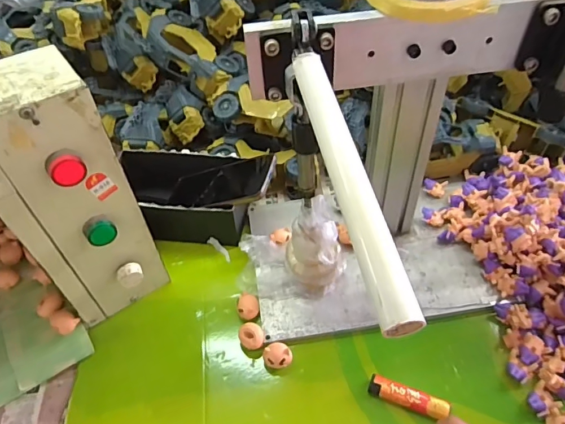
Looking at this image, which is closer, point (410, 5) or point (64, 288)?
point (410, 5)

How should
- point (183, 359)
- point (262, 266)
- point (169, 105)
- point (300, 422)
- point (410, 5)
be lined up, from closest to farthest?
1. point (410, 5)
2. point (300, 422)
3. point (183, 359)
4. point (262, 266)
5. point (169, 105)

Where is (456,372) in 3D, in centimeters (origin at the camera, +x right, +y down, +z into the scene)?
(18.3, 16.9, 45.5)

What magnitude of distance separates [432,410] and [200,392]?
0.770ft

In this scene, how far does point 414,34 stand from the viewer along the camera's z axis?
34.9cm

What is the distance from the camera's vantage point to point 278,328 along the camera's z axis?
1.607 ft

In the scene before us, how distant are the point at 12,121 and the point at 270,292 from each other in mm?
314

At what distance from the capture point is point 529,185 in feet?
1.864

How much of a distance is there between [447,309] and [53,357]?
436 millimetres

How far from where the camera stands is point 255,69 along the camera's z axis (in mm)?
346

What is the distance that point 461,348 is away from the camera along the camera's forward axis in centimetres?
47.0

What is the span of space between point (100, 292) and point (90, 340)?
0.191ft

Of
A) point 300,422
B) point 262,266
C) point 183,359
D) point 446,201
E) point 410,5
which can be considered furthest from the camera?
point 446,201

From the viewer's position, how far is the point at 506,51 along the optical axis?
0.374 m

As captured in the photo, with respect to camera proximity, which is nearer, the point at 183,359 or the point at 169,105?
the point at 183,359

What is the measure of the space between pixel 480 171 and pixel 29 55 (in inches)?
21.72

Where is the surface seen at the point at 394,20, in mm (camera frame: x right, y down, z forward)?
(86, -147, 335)

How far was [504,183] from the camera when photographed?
576 millimetres

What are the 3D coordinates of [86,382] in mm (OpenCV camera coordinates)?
(-207, 180, 463)

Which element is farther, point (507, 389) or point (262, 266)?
point (262, 266)

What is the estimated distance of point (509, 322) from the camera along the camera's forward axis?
47.4 centimetres

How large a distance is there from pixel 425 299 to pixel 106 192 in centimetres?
36.4

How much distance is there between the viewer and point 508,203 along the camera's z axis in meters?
0.542
